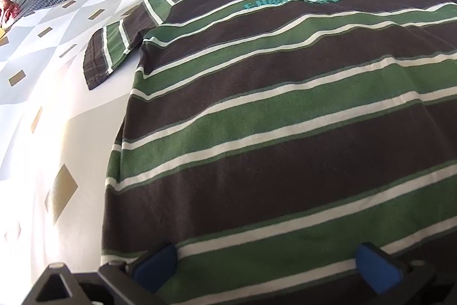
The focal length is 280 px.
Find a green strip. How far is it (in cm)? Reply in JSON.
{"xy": [331, 241], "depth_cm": 13.6}
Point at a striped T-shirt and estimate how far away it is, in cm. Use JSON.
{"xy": [313, 104], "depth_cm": 16.9}
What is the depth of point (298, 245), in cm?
13.8
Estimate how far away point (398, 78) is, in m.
0.16
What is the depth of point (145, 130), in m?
0.19
